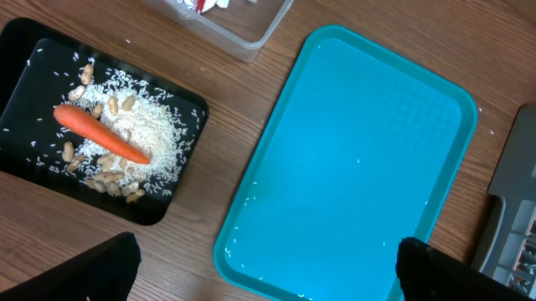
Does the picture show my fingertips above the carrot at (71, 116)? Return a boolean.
false

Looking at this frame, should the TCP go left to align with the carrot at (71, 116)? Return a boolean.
true

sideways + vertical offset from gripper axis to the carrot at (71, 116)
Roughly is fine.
254 mm left, then 40 mm down

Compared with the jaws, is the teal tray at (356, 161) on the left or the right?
right

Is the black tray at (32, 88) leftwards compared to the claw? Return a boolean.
true

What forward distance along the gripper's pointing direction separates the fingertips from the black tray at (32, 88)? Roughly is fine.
roughly 296 mm

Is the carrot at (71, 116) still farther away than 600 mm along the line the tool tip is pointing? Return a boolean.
false

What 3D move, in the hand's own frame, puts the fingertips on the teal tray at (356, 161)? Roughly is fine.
136 mm right, then 128 mm down, then 302 mm forward

